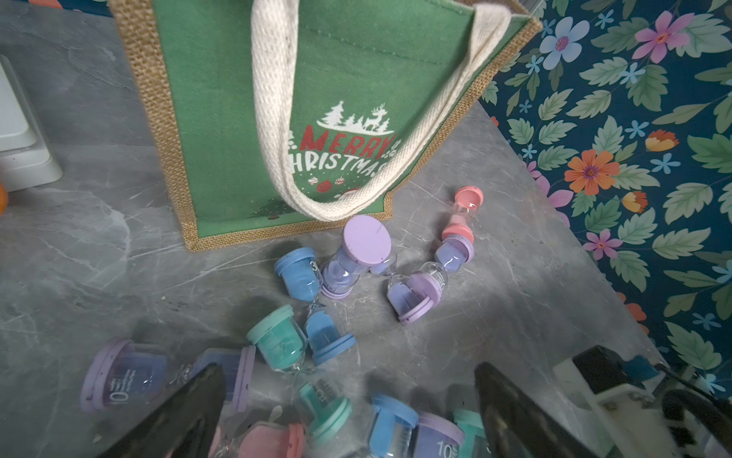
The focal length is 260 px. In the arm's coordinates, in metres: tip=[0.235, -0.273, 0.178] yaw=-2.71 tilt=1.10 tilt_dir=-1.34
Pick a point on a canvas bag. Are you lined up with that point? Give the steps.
Canvas bag: at (352, 81)
Spot straight below the gripper: (286, 397)
Offset right in the picture ≈ -0.011 m, after correcting for the viewing angle (in raw pixels, the point is right of the landing spot)
Offset up in the picture ≈ 0.141 m
Picture right, in the arm's axes = (cos(yaw), sin(yaw)) = (cos(-2.71), sin(-2.71)) = (-0.908, -0.418)
Picture up, in the arm's axes = (-sin(yaw), cos(yaw)) = (0.418, -0.908)
Move = offset right * picture right + offset up * picture up = -0.011 * (-0.908, -0.418) + 0.141 * (0.418, -0.908) = (0.069, -0.123) m
Target = tip + move = (0.235, -0.273) + (0.069, -0.123) = (0.304, -0.396) m
Length of the move = sqrt(0.069^2 + (-0.123)^2) = 0.141 m
Lined up (within 0.02 m)? 0.141 >= 0.02, so no
